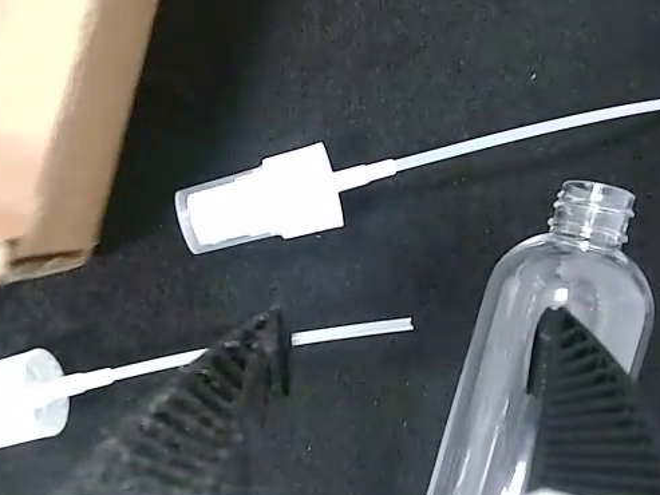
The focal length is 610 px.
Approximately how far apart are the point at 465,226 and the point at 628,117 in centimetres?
5.9

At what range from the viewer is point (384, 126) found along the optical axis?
17.7 centimetres

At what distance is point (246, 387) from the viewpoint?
107 mm

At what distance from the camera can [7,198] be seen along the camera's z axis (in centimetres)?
16.9

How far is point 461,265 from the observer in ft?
0.591

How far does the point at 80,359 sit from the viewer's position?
17.4cm

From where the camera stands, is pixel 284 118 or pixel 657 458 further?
pixel 284 118

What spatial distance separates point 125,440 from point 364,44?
12.8cm

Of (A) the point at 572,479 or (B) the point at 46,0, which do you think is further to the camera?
(B) the point at 46,0

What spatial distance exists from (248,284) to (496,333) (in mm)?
70

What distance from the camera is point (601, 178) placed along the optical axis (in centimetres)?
18.2

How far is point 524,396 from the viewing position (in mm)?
151

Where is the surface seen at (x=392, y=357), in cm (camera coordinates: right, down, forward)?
(1.9, 3.3, 18.0)

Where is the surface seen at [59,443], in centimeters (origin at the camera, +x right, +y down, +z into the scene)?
(-7.7, 5.6, 17.4)

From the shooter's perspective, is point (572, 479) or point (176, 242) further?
point (176, 242)

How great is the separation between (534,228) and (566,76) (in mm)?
46

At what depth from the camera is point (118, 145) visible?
0.558 feet

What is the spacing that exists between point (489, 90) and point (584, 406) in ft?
0.351

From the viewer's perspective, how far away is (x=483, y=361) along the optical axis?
0.522 feet

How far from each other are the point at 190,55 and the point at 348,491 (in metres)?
0.135

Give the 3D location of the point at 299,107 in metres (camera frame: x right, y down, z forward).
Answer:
(-0.009, -0.040, 0.175)
